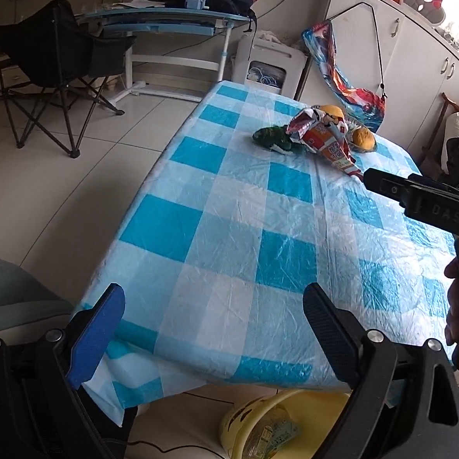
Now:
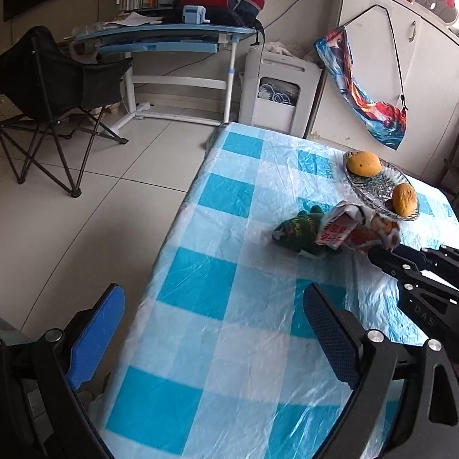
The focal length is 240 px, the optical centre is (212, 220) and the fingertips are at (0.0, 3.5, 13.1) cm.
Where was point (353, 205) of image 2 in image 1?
[309, 109]
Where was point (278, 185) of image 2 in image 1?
[257, 116]
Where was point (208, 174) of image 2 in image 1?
[206, 104]
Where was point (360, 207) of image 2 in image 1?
[315, 111]
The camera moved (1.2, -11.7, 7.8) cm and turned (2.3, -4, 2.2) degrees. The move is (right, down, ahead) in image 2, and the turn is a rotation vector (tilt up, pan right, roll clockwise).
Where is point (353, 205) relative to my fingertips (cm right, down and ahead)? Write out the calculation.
Match in image 1: (309, 109)
Lens distortion: too large to triangulate
Estimated depth ≈ 16.6 cm
Right of the camera ≈ 11.1 cm
Down from the camera ≈ -1.2 cm
Offset = (right, down, depth) - fingertips = (11.1, -1.2, 16.6) - (0.0, 3.5, 13.1) = (11.1, -4.7, 3.5) cm
Would the fingertips close on that exact spot? no
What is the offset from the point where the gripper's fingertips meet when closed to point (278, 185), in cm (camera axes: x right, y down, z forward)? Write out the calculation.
Match in image 1: (257, 116)
Lens distortion: too large to triangulate
Estimated depth ≈ 28.7 cm
Right of the camera ≈ 8.1 cm
Down from the camera ≈ -4.3 cm
Offset = (right, down, depth) - fingertips = (8.1, -4.3, 28.7) - (0.0, 3.5, 13.1) = (8.1, -7.8, 15.6) cm
Would the fingertips close on that exact spot? no
